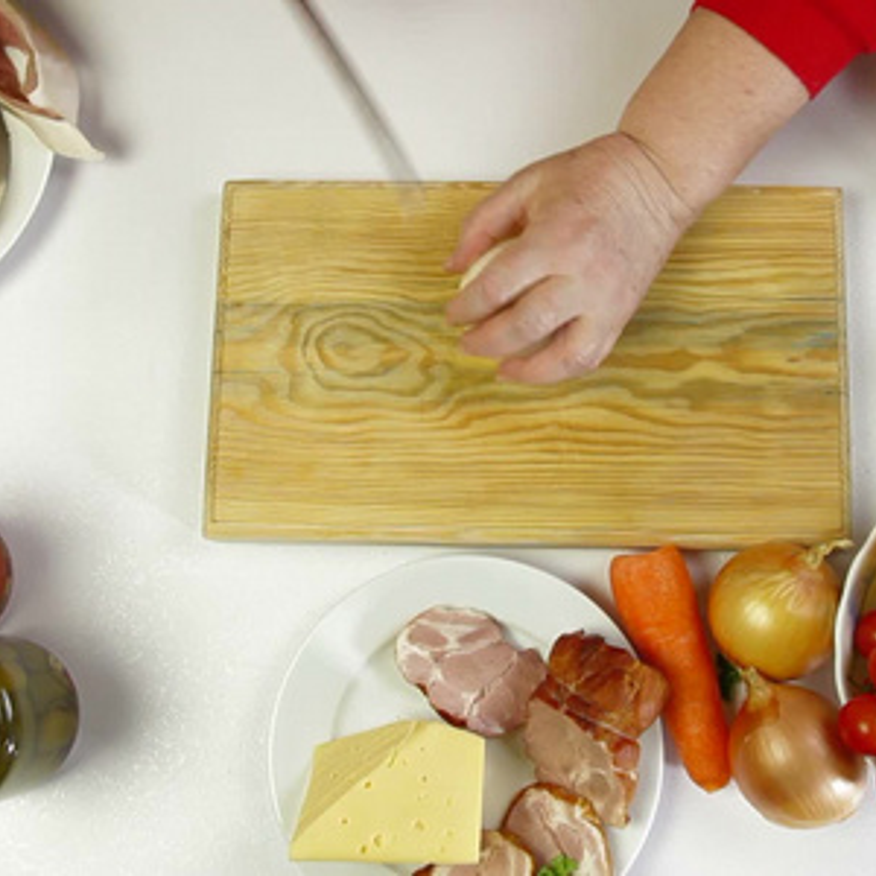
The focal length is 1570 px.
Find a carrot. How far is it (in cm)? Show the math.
Position in the image: (675, 655)
Edges: (643, 556), (719, 786)
Size in pixels = sqrt((719 - 643)^2 + (786 - 556)^2) = 242 px
Real size: about 14.4 cm
Depth = focal length * real size / size in pixels = 1570 * 14.4 / 242 = 93.4 cm
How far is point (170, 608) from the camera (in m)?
0.98
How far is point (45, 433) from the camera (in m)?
1.01
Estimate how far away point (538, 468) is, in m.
0.97
